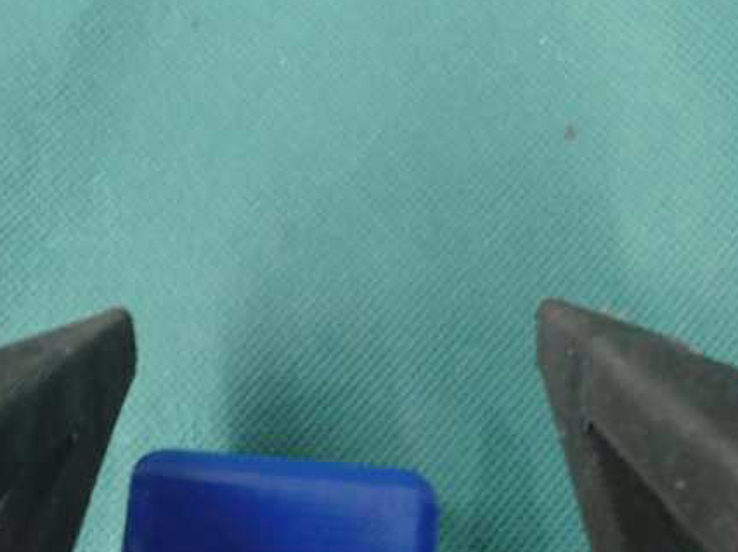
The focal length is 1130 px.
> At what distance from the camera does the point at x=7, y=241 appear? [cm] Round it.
The depth is 19 cm.
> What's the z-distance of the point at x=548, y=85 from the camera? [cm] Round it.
20 cm, roughly.
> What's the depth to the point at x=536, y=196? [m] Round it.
Around 0.20 m.
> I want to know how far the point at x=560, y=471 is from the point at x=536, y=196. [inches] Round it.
That's roughly 2 in.
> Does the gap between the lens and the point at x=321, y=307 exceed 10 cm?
yes
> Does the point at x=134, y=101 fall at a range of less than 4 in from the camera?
no
